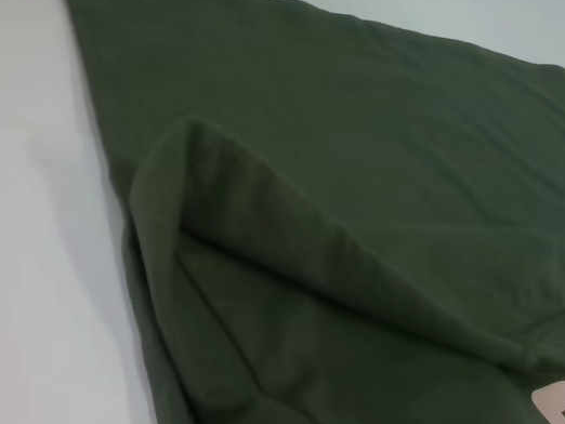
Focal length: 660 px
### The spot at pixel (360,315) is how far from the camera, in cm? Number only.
28

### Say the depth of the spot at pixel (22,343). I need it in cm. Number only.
21

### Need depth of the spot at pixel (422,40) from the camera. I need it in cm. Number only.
56

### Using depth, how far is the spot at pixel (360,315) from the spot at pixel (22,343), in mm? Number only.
136

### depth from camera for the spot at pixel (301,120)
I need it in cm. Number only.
38

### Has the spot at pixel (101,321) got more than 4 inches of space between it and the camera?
yes

